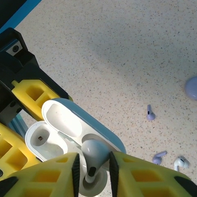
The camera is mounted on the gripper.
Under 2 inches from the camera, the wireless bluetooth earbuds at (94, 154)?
No

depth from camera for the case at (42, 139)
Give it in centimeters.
Its depth is about 10.5 centimeters.

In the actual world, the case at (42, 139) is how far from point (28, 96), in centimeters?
Looks like 3.2 centimeters.

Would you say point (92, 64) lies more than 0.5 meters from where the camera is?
No

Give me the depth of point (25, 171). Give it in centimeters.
Looks like 6.5 centimeters.

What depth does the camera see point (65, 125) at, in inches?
Estimated at 3.9 inches.

